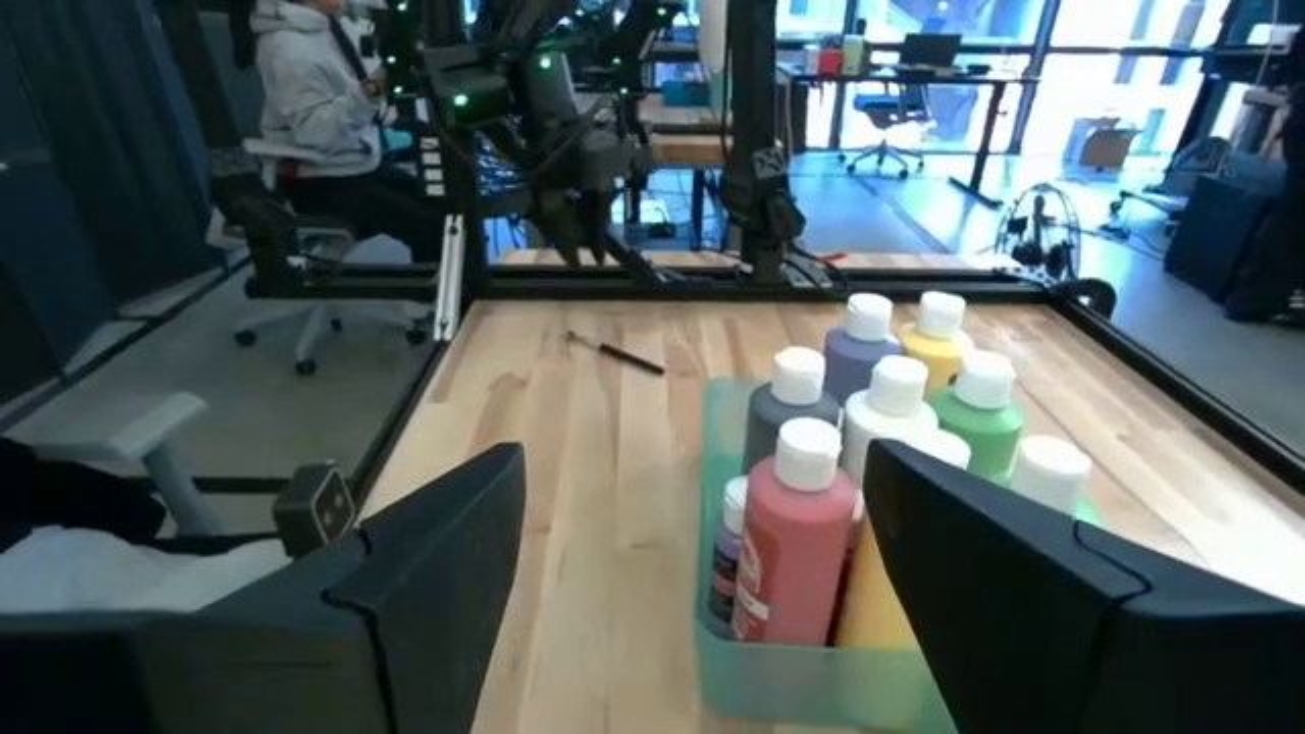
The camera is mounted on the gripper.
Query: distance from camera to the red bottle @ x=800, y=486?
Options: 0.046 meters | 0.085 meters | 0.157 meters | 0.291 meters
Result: 0.291 meters
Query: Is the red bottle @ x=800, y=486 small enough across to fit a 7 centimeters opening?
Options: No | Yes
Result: Yes
